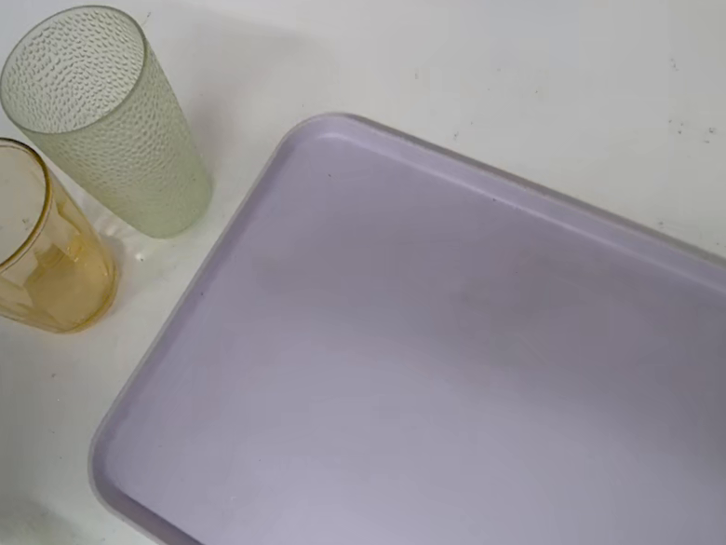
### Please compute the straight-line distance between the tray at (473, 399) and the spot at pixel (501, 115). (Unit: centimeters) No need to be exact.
Approximately 19cm

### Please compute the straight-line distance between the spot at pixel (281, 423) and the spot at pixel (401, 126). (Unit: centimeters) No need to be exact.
Approximately 20cm

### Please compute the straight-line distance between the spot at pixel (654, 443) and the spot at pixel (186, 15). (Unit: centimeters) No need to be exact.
Approximately 44cm

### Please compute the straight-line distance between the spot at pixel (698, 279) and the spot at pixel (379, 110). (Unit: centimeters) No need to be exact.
Approximately 23cm

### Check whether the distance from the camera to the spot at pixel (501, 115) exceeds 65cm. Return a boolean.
False

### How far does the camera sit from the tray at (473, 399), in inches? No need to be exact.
Approximately 14in

